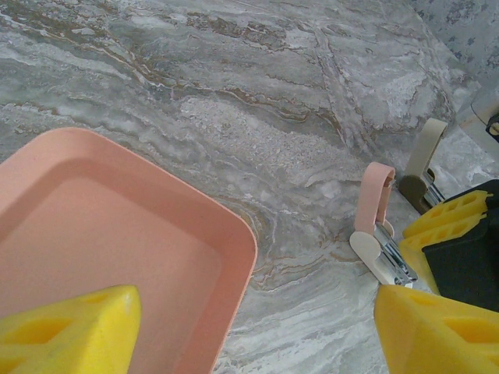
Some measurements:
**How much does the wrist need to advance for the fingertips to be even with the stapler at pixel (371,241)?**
12.9 cm

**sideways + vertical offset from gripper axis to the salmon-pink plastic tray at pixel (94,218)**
10.0 cm left / 2.6 cm down

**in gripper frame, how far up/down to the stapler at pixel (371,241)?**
6.9 cm down

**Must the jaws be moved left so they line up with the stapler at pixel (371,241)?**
no

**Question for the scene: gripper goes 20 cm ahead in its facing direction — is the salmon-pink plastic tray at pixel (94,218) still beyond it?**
no

